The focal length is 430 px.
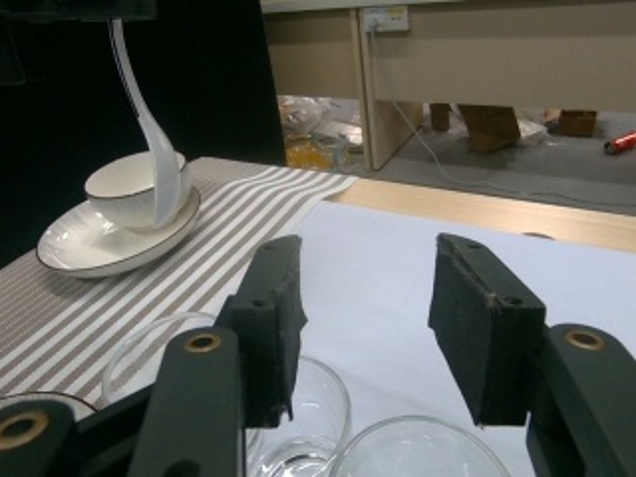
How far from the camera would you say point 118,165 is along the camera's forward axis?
530 millimetres

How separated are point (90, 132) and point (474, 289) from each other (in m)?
1.15

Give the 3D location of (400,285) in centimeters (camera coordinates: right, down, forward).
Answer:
(7.3, 4.1, 38.2)

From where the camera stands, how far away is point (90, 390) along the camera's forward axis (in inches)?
13.50

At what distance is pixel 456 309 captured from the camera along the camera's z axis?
0.09 meters

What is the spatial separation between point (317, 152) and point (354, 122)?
14.72 inches

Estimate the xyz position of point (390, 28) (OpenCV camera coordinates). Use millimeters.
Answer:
(269, -776, 1590)

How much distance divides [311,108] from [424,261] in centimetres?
234.9

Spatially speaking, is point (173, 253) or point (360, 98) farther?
point (360, 98)

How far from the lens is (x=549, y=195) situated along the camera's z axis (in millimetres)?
1632

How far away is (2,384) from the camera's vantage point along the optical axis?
36.3cm

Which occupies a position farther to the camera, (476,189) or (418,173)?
(418,173)

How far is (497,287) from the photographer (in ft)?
0.24

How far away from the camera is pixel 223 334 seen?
71mm

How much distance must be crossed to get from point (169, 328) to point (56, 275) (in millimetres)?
191

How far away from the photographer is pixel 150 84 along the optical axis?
1.18 m

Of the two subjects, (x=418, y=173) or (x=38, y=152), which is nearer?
(x=38, y=152)
